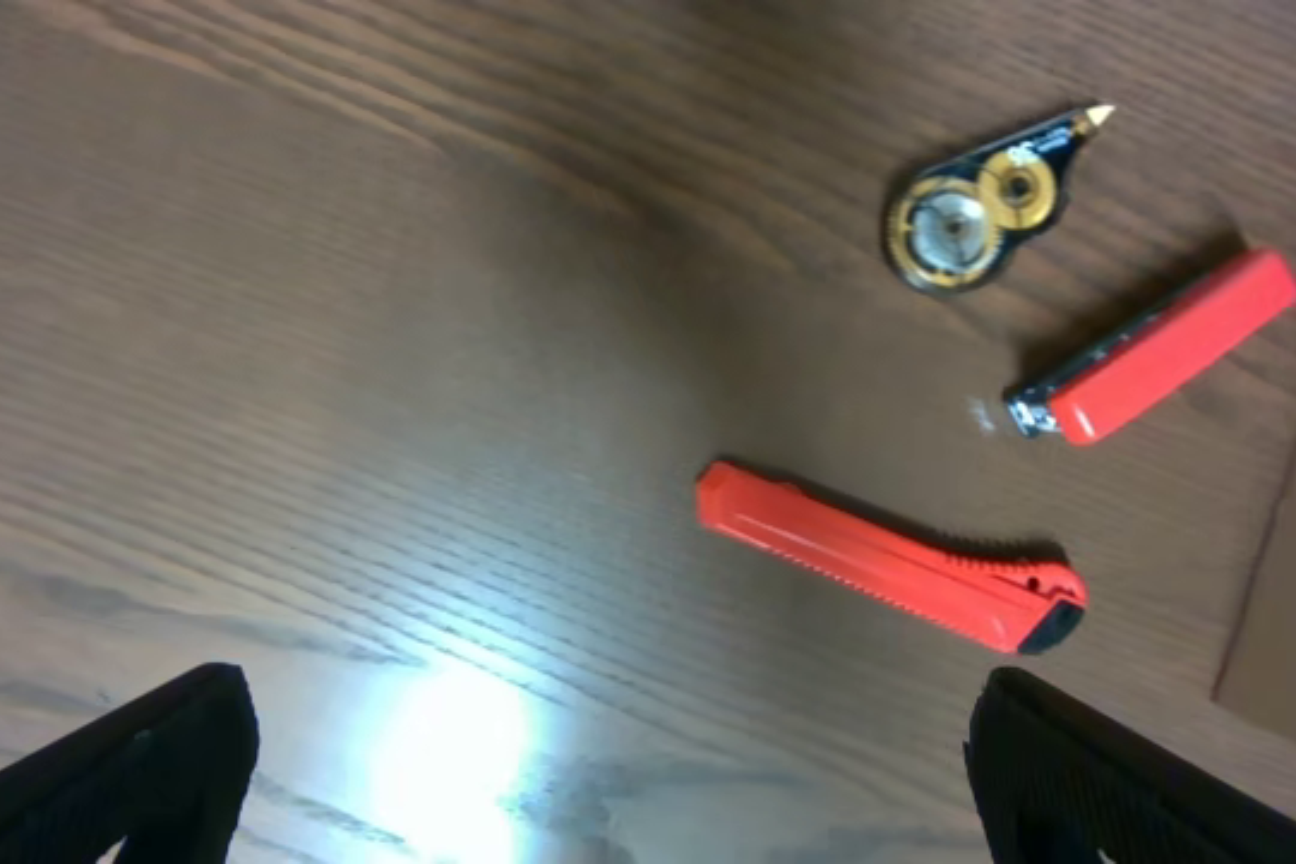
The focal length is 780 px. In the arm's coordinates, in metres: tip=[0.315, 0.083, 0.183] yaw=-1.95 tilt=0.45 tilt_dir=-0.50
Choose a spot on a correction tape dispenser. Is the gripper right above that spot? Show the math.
Correction tape dispenser: at (980, 214)
Where the gripper would land: (571, 520)
Offset right in the picture ≈ 0.146 m
Offset up in the picture ≈ 0.112 m
Picture right, in the arm's axes = (cos(yaw), sin(yaw)) = (cos(-1.95), sin(-1.95)) = (-0.370, -0.929)
Picture up, in the arm's axes = (-sin(yaw), cos(yaw)) = (0.929, -0.370)
Move = offset right × picture right + offset up × picture up = 0.146 × (-0.370, -0.929) + 0.112 × (0.929, -0.370) = (0.050, -0.177) m
New position = tip + move = (0.315, 0.083) + (0.050, -0.177) = (0.365, -0.094) m
Distance to move = √(0.050² + (-0.177)²) = 0.184 m
Lined up (within 0.02 m)? 0.184 ≥ 0.02, so no
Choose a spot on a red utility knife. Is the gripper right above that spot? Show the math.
Red utility knife: at (886, 558)
Where the gripper would land: (571, 520)
Offset right in the picture ≈ 0.113 m
Offset up in the picture ≈ -0.012 m
Picture right, in the arm's axes = (cos(yaw), sin(yaw)) = (cos(-1.95), sin(-1.95)) = (-0.370, -0.929)
Picture up, in the arm's axes = (-sin(yaw), cos(yaw)) = (0.929, -0.370)
Move = offset right × picture right + offset up × picture up = 0.113 × (-0.370, -0.929) + (-0.012) × (0.929, -0.370) = (-0.053, -0.101) m
New position = tip + move = (0.315, 0.083) + (-0.053, -0.101) = (0.262, -0.018) m
Distance to move = √((-0.053)² + (-0.101)²) = 0.114 m
Lined up (within 0.02 m)? 0.114 ≥ 0.02, so no
